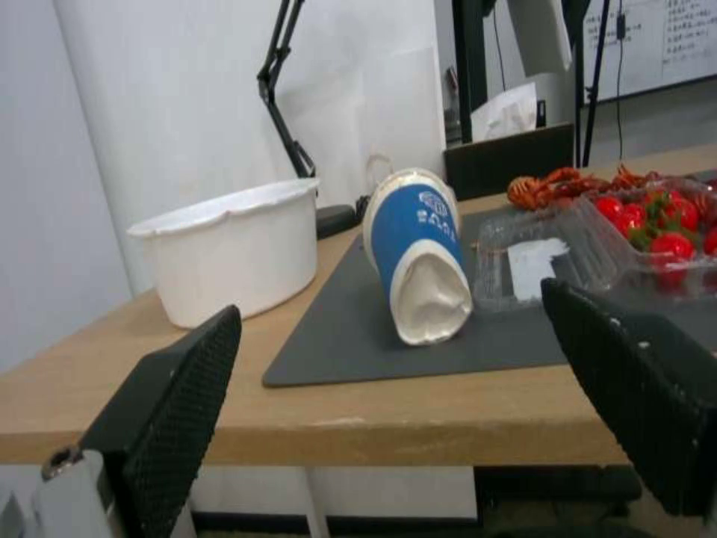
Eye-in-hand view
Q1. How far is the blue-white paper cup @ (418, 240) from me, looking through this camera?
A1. 0.261 m

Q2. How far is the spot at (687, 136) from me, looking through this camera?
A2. 2.414 m

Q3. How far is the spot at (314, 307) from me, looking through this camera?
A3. 0.391 m

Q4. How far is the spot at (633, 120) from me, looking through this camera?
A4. 2.455 m

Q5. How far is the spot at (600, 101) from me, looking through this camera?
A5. 2.312 m

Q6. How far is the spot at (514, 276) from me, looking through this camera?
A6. 0.334 m

